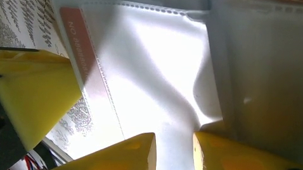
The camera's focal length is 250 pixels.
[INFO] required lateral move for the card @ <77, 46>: left
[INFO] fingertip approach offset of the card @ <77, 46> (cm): 3.2
